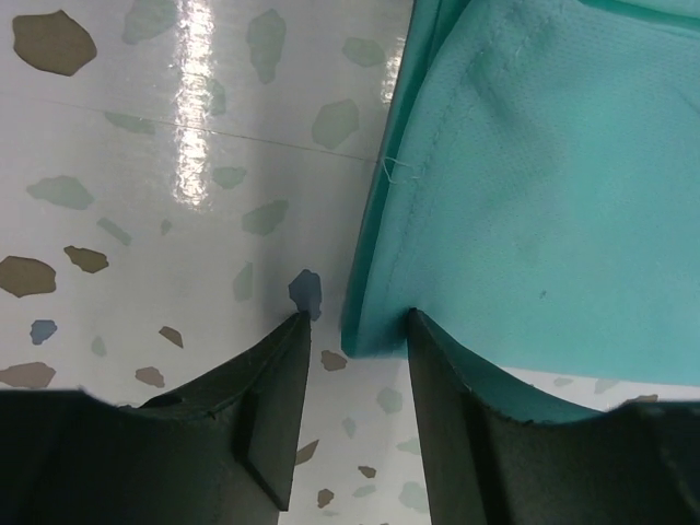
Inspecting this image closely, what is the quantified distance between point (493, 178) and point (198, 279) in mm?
101

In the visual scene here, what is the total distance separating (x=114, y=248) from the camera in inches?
5.22

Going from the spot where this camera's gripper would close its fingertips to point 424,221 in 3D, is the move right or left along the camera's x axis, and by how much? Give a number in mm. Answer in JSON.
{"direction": "right", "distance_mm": 23}

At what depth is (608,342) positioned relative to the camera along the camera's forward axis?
173mm

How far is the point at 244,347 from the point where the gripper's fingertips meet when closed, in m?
0.04

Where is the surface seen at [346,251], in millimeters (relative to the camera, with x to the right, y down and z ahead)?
(-4, -6, 142)

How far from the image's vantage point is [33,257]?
0.13m

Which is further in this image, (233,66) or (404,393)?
(404,393)

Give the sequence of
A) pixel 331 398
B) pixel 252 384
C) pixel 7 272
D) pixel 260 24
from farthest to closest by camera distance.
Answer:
pixel 331 398, pixel 7 272, pixel 260 24, pixel 252 384

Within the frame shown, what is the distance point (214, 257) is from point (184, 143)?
0.118 ft

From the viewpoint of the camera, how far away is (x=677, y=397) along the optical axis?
19.3 cm

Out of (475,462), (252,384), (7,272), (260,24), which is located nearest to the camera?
(475,462)

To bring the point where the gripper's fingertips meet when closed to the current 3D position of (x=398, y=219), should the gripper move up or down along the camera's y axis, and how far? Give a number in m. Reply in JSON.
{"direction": "up", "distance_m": 0.034}

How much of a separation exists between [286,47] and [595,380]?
17.4 cm

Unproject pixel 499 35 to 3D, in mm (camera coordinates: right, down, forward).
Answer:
(38, -63, 115)

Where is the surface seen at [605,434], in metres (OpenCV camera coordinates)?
(0.021, 0.014, 0.036)

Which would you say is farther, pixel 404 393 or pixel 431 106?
pixel 404 393

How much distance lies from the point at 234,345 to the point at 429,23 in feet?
0.39

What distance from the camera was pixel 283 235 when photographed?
0.14 m

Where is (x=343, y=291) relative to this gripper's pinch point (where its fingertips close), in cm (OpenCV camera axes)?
(-0.4, -1.0, 0.0)

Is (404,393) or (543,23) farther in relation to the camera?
(404,393)

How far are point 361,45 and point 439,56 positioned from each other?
21 mm

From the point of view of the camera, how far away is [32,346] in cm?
14.4

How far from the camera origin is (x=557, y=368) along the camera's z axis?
176mm

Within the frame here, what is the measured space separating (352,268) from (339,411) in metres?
0.07

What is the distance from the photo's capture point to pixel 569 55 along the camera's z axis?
0.393 feet

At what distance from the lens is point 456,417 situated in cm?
7.5
